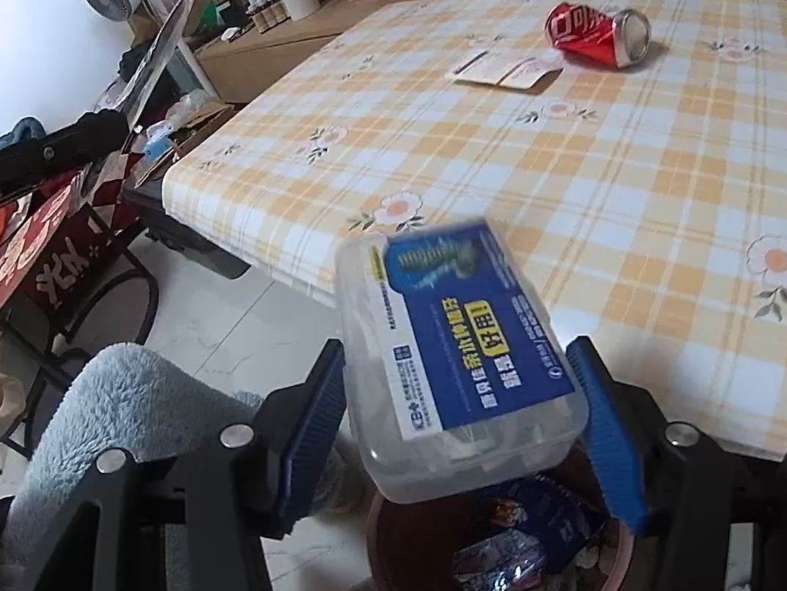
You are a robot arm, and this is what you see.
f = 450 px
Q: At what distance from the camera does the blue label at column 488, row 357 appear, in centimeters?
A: 10.4 centimeters
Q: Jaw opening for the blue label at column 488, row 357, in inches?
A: 1.2 inches
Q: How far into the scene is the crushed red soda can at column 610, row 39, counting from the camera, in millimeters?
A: 374 millimeters
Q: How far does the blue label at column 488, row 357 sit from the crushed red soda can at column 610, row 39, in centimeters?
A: 36.8 centimeters
